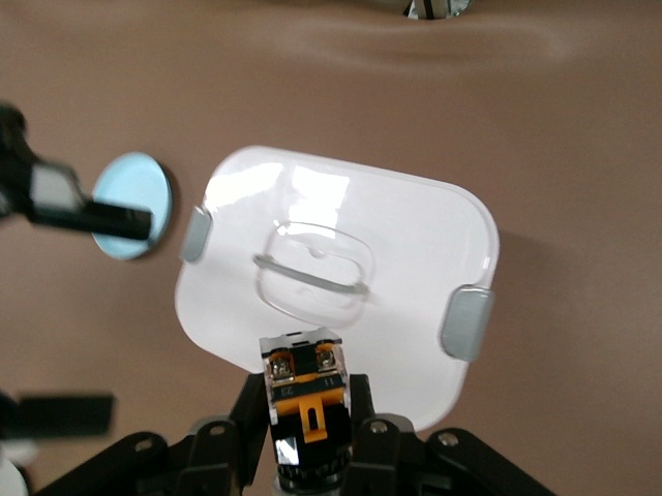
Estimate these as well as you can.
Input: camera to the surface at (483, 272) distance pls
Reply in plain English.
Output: Seen from the camera, the surface at (483, 272) lies at a depth of 34.7cm.
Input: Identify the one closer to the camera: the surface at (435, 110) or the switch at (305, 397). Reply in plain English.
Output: Of the surface at (435, 110) and the switch at (305, 397), the shallower in depth is the switch at (305, 397).
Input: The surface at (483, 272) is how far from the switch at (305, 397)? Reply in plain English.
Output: The surface at (483, 272) lies at a distance from the switch at (305, 397) of about 25.1cm.
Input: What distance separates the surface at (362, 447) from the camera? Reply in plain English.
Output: From the viewpoint of this photo, the surface at (362, 447) is 10.5cm away.
